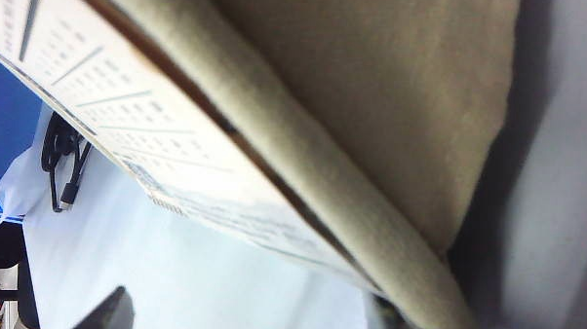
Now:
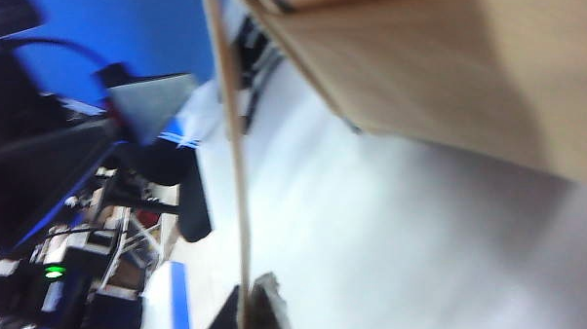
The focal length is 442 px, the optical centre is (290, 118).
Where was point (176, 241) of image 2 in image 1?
out of view
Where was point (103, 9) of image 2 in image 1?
out of view
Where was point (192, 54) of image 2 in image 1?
[9, 120]
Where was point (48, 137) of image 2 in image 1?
out of view
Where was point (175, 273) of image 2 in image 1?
out of view
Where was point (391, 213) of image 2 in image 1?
[201, 270]
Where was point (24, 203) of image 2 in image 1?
out of view
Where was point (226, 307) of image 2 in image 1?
on the gripper
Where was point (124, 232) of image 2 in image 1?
out of view
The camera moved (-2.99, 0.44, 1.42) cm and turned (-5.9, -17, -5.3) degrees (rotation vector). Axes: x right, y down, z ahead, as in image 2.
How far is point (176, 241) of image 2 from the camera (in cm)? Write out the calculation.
In image 1: out of view, so can't triangulate
Depth ≈ 311.2 cm
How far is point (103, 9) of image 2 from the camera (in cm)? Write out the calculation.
In image 1: out of view, so can't triangulate
Depth ≈ 51.4 cm
